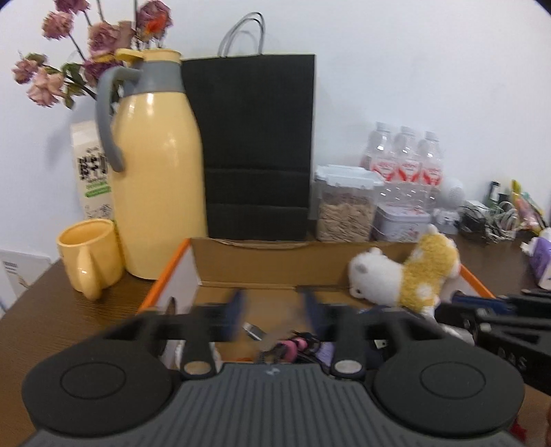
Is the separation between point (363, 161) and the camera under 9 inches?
no
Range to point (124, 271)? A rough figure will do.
35 centimetres
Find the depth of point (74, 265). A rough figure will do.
26 centimetres
